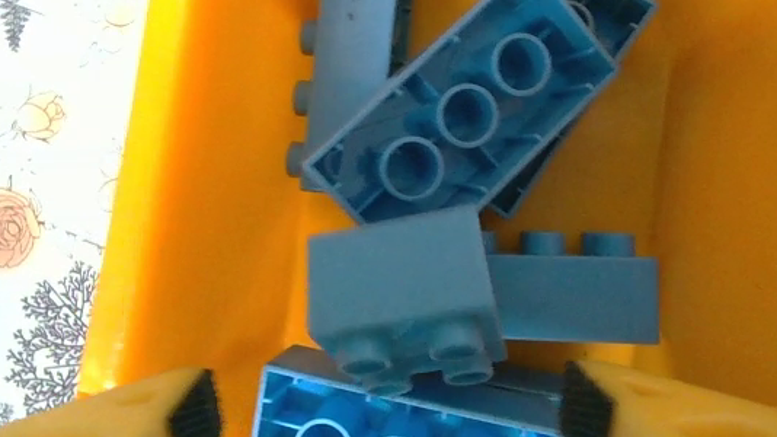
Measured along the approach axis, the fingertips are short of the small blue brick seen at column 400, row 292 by 1.0 centimetres.
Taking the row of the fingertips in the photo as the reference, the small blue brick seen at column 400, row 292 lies above it.
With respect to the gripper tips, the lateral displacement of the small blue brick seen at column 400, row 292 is 0.2 centimetres to the right.
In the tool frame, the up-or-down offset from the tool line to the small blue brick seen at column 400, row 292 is 1.2 centimetres up.
